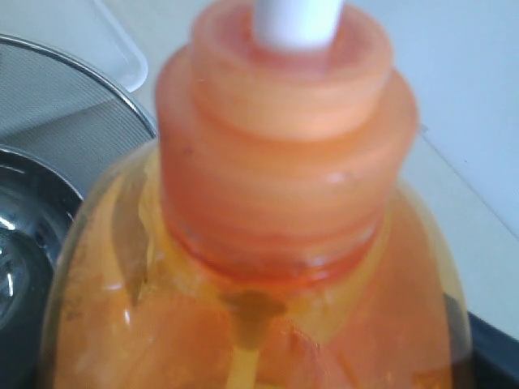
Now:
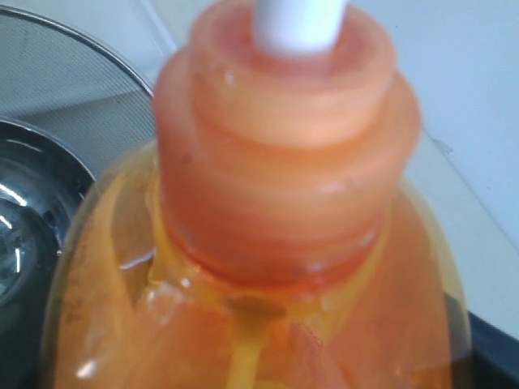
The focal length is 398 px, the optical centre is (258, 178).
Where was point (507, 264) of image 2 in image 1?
[483, 235]
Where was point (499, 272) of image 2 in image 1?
[477, 244]
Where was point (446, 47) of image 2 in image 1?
[401, 28]
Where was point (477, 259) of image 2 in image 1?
[453, 234]
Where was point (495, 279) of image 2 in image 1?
[472, 251]
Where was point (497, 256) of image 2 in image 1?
[473, 228]
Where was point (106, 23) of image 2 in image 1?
[56, 36]
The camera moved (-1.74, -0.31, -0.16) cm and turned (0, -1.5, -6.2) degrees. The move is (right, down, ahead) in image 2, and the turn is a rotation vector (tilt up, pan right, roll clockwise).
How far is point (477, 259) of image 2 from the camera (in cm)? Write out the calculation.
Same point in image 1: (453, 234)
Lens distortion: small
Without the rotation = (453, 234) rotated by (0, 1.5, 6.2) degrees = (459, 256)
Disparity in x = 459 - 477 = -18 px
Pixels from centre = 459 - 258 = 201 px
Depth = (focal length * move right - pixels from centre * move ahead) / disparity = (398 * (-1.74) - 201 * (-0.16)) / (-18) = (-692.52 - (-32.16)) / (-18) = -660.36 / (-18) = 36.7 cm
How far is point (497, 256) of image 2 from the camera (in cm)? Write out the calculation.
Same point in image 1: (473, 228)
Lens distortion: small
Without the rotation = (473, 228) rotated by (0, 1.5, 6.2) degrees = (480, 253)
Disparity in x = 480 - 497 = -17 px
Pixels from centre = 480 - 258 = 222 px
Depth = (focal length * move right - pixels from centre * move ahead) / disparity = (398 * (-1.74) - 222 * (-0.16)) / (-17) = (-692.52 - (-35.52)) / (-17) = -657 / (-17) = 38.6 cm
